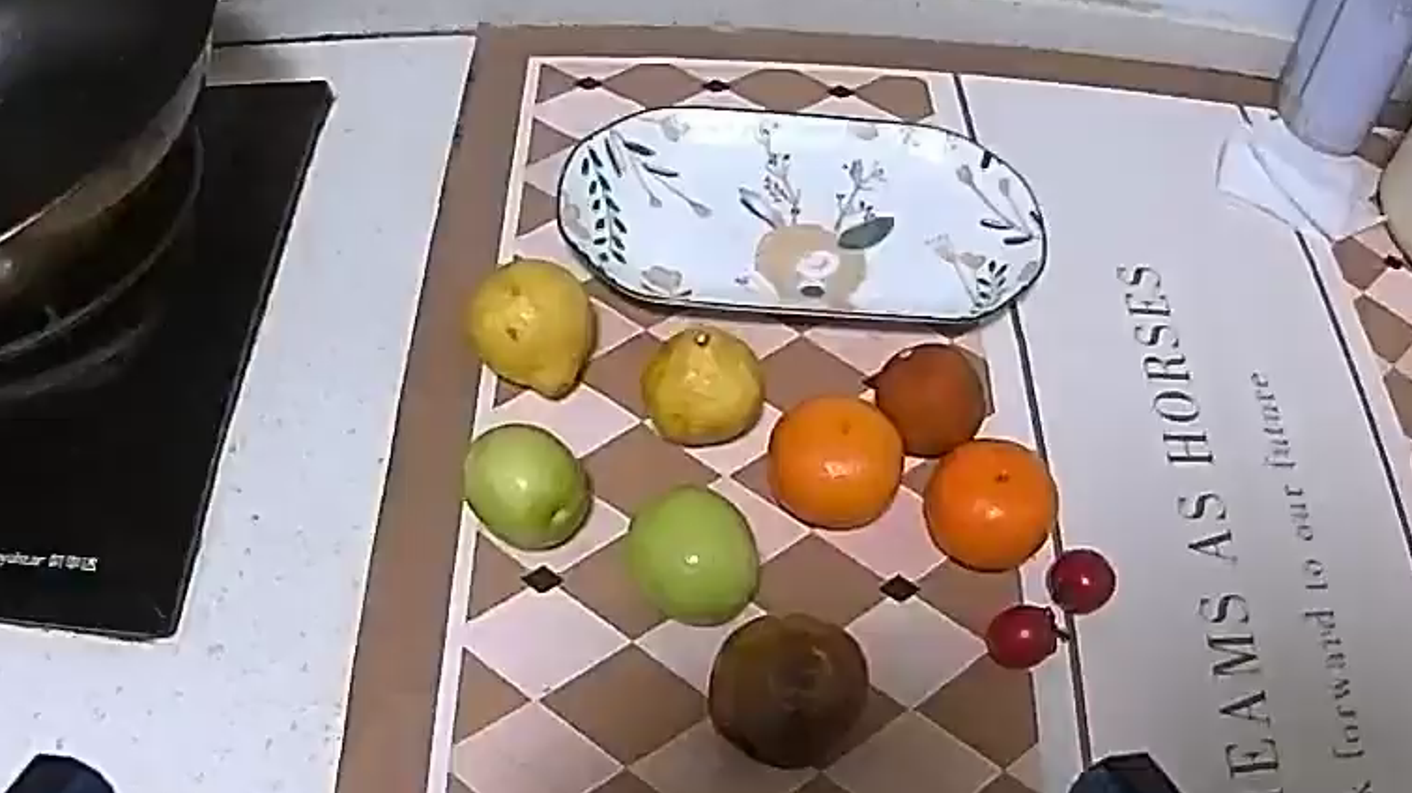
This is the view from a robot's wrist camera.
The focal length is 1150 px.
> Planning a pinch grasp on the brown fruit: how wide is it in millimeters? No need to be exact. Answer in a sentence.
A grasp on the brown fruit requires a jaw opening of about 67 millimetres.
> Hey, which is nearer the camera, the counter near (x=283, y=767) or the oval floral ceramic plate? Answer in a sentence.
Of the counter and the oval floral ceramic plate, the camera is closer to the counter.
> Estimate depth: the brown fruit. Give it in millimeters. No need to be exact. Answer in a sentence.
The depth of the brown fruit is 440 millimetres.
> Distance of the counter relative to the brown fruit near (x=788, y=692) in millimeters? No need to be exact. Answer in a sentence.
As the crow flies, the brown fruit to the counter is 220 millimetres.
